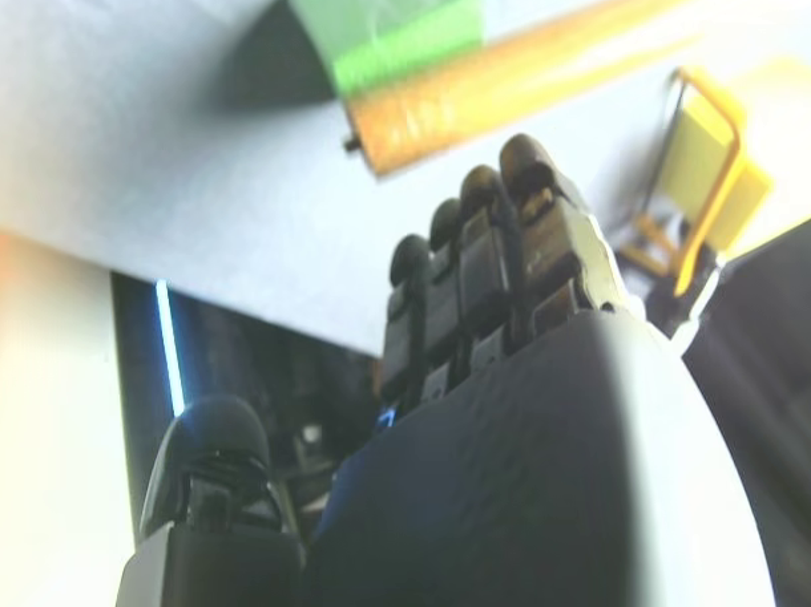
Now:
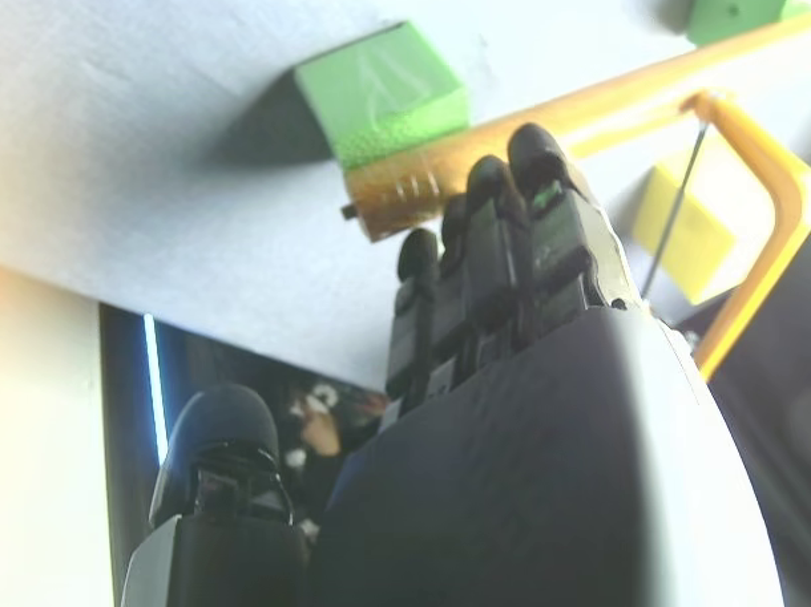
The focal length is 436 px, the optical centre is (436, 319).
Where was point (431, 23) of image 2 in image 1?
out of view
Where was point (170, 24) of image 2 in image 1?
out of view
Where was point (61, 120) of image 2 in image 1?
[41, 58]
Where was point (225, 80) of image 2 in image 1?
[213, 7]
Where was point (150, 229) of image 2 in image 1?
[146, 183]
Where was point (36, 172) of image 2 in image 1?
[20, 119]
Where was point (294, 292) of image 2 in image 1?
[302, 253]
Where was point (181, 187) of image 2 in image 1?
[175, 135]
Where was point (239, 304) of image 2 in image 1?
[247, 266]
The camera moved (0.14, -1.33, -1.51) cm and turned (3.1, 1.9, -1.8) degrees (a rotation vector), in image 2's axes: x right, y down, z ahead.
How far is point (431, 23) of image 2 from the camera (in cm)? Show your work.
In image 1: out of view, so can't triangulate
Depth by eye ≈ 21.3 cm
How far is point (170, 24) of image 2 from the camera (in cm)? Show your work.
In image 1: out of view, so can't triangulate
Depth by eye ≈ 17.2 cm
